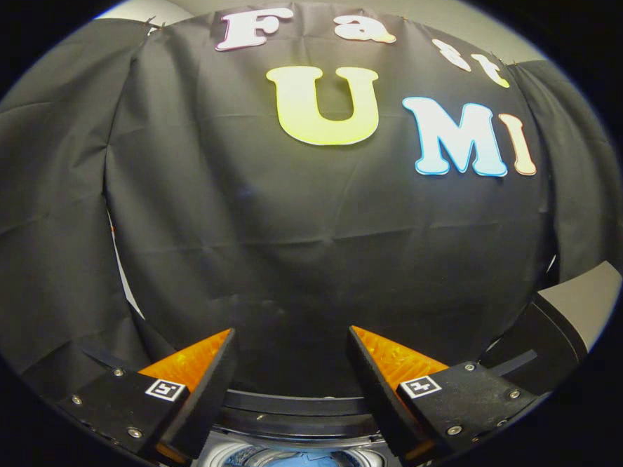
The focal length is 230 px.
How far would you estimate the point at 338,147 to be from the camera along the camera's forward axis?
572 mm

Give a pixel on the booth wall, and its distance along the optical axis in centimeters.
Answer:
(297, 259), 60.0 centimeters

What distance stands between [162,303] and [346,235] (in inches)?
22.06

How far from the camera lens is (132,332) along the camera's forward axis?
0.418 meters

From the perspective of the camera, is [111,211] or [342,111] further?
[342,111]

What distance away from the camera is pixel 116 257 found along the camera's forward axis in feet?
1.423

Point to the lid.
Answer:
(571, 315)

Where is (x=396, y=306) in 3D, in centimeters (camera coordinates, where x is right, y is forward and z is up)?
(27.0, 65.8, -26.2)

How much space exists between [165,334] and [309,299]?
46.8 centimetres

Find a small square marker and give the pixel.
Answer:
(164, 389)

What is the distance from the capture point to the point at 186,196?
51.2 cm

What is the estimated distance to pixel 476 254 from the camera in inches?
24.64

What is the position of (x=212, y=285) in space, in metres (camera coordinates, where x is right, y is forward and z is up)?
(-0.267, 0.566, -0.159)

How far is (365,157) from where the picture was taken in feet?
1.915

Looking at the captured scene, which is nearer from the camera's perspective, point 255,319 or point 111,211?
point 111,211

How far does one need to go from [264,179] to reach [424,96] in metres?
0.599

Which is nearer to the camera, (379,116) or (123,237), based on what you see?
(123,237)

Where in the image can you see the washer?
[297,427]

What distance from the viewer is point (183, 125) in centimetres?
47.5

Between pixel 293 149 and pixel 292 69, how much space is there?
30.6cm

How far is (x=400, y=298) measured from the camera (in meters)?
0.654
